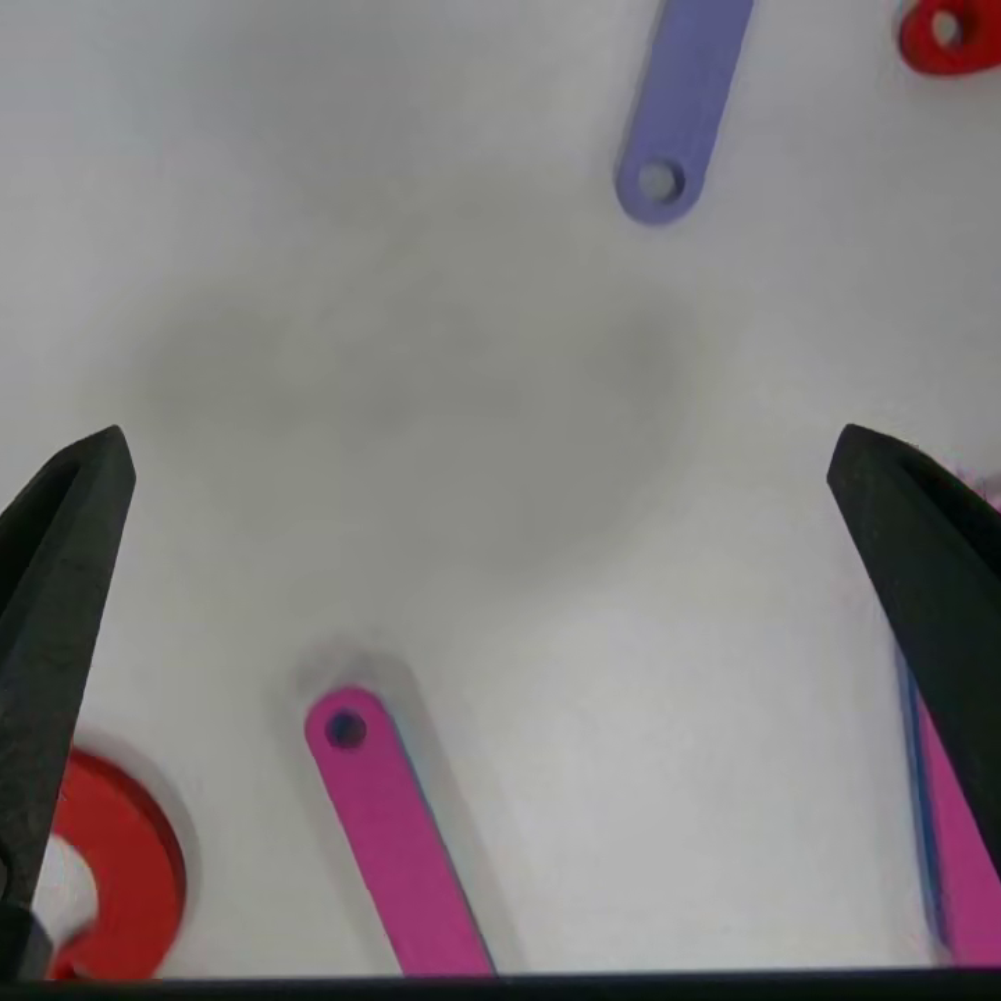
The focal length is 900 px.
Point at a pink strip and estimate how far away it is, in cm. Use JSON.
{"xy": [364, 769], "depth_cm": 21.1}
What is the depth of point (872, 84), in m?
0.20
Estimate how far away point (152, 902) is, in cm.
22.0
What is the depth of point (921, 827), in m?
0.22
